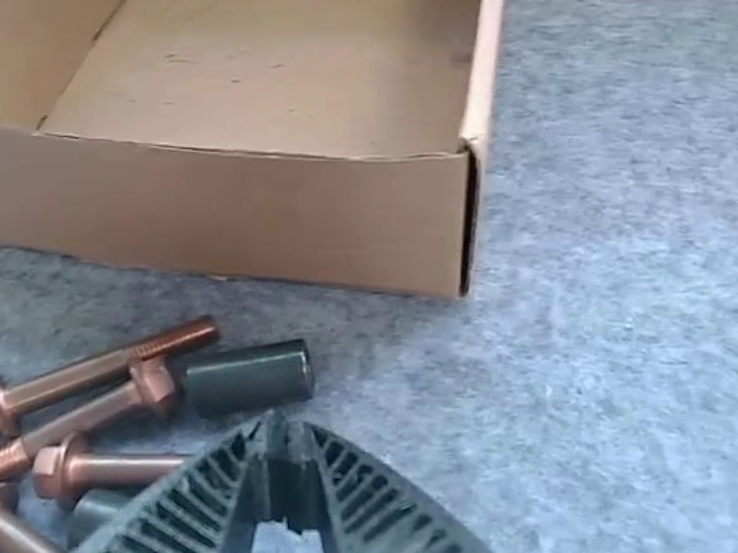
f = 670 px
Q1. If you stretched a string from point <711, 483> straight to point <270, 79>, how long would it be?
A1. 8.5 in

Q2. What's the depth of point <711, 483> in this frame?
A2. 6.7 in

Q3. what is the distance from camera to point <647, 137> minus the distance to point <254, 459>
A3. 5.1 in

